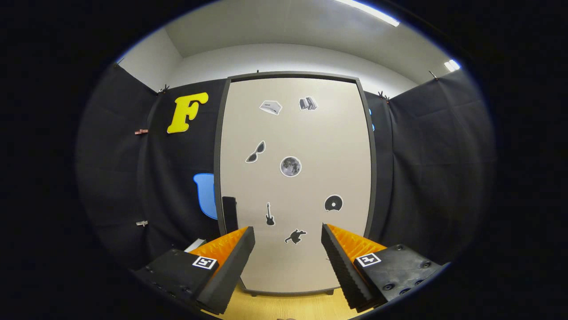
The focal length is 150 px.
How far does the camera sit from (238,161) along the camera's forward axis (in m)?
0.290

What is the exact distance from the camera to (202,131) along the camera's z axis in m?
0.677

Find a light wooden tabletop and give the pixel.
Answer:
(288, 306)

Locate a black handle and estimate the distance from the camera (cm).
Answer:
[229, 214], 28.0 cm

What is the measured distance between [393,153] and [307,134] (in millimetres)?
822

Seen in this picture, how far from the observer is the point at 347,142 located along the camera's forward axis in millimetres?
291

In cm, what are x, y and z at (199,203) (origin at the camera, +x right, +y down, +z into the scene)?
(-46.6, 22.7, 64.6)

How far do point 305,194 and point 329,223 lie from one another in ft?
0.304

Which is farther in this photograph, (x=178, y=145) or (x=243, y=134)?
(x=178, y=145)

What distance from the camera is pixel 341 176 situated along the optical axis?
288 millimetres

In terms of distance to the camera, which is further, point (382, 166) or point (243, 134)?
point (382, 166)

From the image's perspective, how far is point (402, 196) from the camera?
700 mm

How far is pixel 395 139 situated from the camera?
758 millimetres

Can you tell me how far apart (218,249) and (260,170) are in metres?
0.209

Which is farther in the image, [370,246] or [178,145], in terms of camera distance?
[178,145]

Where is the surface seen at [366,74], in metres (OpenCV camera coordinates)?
(0.671, -0.889, 0.856)

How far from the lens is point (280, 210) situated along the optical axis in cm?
28.7

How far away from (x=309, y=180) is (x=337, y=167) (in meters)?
0.067

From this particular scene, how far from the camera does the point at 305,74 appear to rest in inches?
11.59
